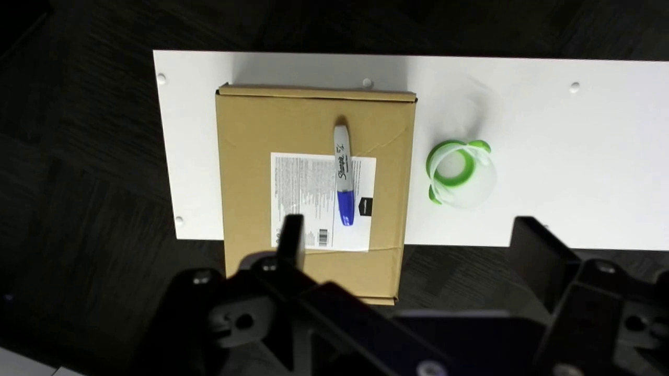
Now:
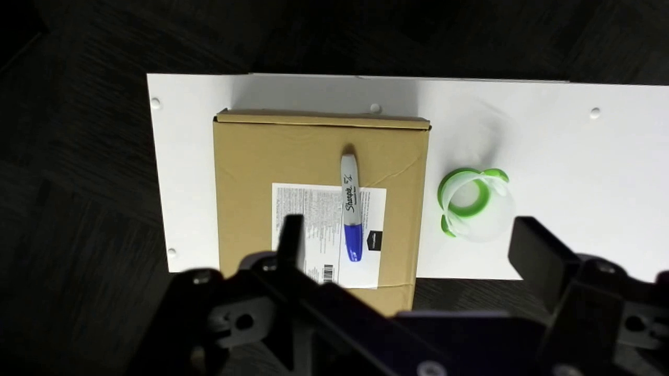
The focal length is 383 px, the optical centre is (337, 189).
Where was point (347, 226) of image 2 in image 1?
[340, 193]
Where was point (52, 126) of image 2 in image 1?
[60, 105]
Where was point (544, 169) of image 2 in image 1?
[526, 141]
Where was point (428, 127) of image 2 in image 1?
[415, 100]
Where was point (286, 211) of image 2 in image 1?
[284, 179]
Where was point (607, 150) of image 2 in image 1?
[586, 123]
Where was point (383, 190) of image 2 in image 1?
[373, 159]
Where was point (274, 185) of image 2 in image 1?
[272, 154]
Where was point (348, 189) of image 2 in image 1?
[340, 157]
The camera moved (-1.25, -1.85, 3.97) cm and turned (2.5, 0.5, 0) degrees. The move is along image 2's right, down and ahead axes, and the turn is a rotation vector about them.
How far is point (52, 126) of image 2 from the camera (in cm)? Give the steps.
Same point in image 1: (60, 105)
Lens distortion: small
Corrected for the turn = (60, 105) rotated by (-2.5, -0.5, 0) degrees = (57, 122)
Parallax in x = 57 − 52 = 5 px, too small to triangulate
Depth by eye ≈ 112.9 cm
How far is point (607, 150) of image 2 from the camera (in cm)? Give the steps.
Same point in image 1: (586, 123)
Lens distortion: small
Corrected for the turn = (586, 123) rotated by (-2.5, -0.5, 0) degrees = (580, 140)
Parallax in x = 580 − 607 = -27 px
Pixels from centre = 580 − 337 = 243 px
Depth = (focal length × move right − pixels from centre × move ahead) / parallax = (383 × (-1.25) − 243 × 3.97) / (-27) = (-478.75 − 964.71) / (-27) = -1443.46 / (-27) = 53.5 cm
